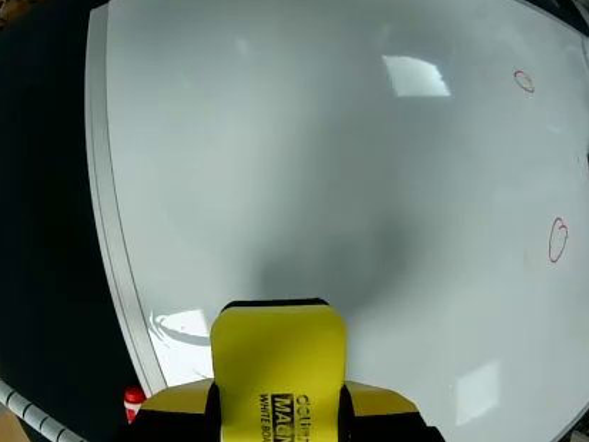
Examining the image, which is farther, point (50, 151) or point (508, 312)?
point (508, 312)

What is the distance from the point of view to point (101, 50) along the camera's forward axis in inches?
6.63

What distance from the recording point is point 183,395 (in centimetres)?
7.7

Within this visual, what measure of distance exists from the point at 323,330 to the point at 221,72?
16.8cm

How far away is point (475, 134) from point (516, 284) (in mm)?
122

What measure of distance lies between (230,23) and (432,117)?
16.0cm

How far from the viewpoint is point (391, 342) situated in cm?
17.3

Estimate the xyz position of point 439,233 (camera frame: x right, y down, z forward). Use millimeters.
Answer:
(97, 6, 184)

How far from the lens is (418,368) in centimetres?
17.3

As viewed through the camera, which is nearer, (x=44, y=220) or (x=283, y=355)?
(x=283, y=355)

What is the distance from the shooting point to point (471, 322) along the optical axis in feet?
0.595

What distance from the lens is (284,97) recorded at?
180 millimetres

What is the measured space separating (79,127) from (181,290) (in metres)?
0.136

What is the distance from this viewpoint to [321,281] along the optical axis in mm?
171

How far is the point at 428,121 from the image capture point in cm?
19.1

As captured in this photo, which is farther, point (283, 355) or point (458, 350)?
point (458, 350)

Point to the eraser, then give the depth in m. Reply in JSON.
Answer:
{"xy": [275, 398], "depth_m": 0.086}

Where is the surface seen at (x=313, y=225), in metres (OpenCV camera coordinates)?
(0.011, 0.003, 0.173)
